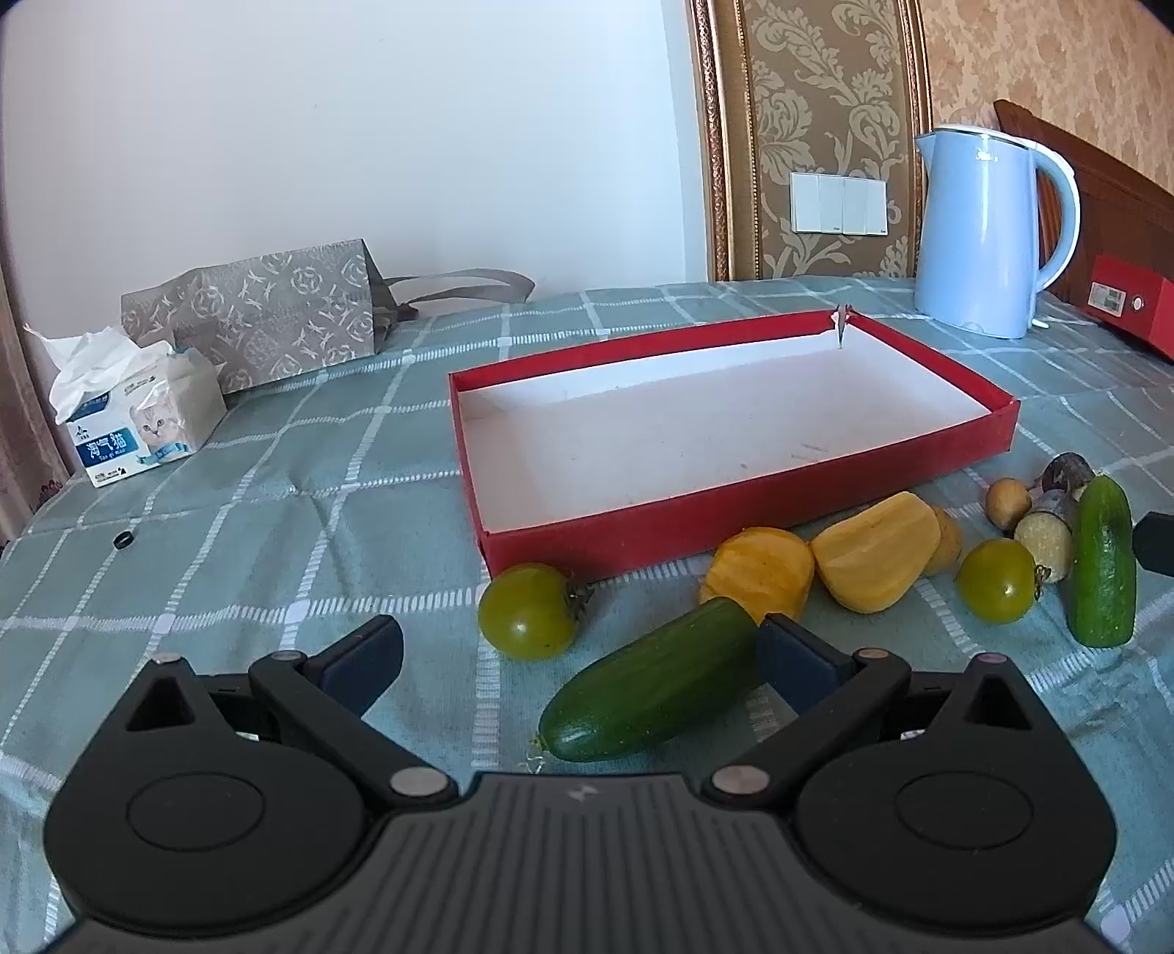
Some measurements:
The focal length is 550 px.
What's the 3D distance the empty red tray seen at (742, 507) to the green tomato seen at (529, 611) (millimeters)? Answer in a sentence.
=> The actual distance between the empty red tray seen at (742, 507) and the green tomato seen at (529, 611) is close to 97 millimeters.
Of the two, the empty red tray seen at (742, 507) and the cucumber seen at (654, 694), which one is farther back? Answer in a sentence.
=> From the camera's viewpoint, the farther of the empty red tray seen at (742, 507) and the cucumber seen at (654, 694) is the empty red tray.
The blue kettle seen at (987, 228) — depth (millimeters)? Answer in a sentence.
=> The depth of the blue kettle seen at (987, 228) is 415 millimeters.
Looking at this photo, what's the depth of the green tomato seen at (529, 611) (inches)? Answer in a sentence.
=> In this image, the depth of the green tomato seen at (529, 611) is roughly 7.0 inches.
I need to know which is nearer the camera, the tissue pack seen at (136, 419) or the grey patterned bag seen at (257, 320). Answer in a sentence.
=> Of the tissue pack seen at (136, 419) and the grey patterned bag seen at (257, 320), the camera is closer to the tissue pack.
